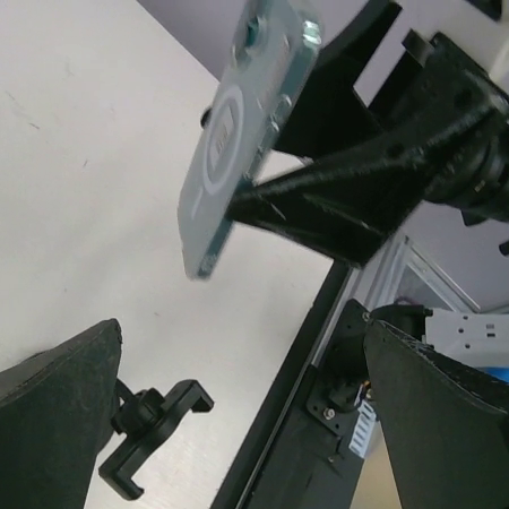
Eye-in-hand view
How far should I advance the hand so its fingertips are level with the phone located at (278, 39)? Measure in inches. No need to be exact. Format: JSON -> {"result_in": 4}
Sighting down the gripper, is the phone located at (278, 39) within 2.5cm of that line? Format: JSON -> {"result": false}
